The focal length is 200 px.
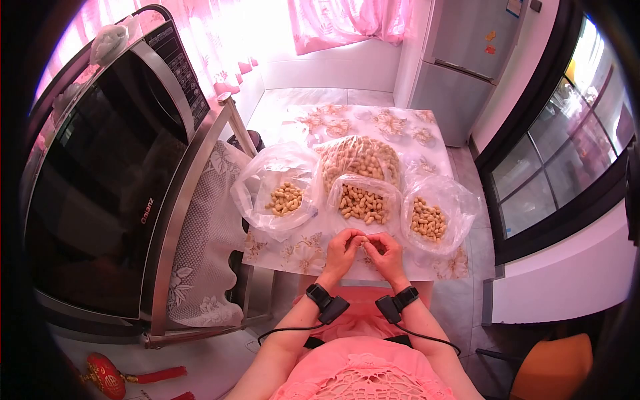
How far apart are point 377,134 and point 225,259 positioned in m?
0.615

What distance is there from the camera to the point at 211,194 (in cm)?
41.1

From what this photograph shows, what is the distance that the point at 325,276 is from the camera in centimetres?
41.9

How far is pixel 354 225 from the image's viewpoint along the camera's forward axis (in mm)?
524

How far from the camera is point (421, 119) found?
0.709 metres

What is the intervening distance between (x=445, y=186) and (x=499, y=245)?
1014 mm

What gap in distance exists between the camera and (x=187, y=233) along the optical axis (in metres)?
0.345

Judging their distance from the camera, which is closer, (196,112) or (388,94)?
(196,112)

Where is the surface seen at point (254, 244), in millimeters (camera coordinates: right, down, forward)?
(-206, 129, 506)

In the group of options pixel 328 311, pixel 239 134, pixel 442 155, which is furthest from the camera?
pixel 442 155

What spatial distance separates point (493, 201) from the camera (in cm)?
104.9

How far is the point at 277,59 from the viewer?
1.321 meters

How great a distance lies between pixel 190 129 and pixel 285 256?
14.38 inches

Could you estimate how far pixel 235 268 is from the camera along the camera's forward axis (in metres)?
0.609

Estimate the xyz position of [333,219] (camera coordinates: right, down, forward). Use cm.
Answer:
(0.6, 5.9, 50.9)

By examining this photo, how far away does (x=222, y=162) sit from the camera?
0.461 m

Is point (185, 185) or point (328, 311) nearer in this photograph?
point (185, 185)

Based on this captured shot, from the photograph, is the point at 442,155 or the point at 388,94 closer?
the point at 442,155

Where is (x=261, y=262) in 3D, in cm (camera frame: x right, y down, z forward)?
(-17.8, 17.1, 48.1)

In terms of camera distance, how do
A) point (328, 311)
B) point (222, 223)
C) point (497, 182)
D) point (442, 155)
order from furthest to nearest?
1. point (497, 182)
2. point (442, 155)
3. point (222, 223)
4. point (328, 311)

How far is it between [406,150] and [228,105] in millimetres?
555

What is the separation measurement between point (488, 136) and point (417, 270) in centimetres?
122.2

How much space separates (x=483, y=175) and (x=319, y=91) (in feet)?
4.988
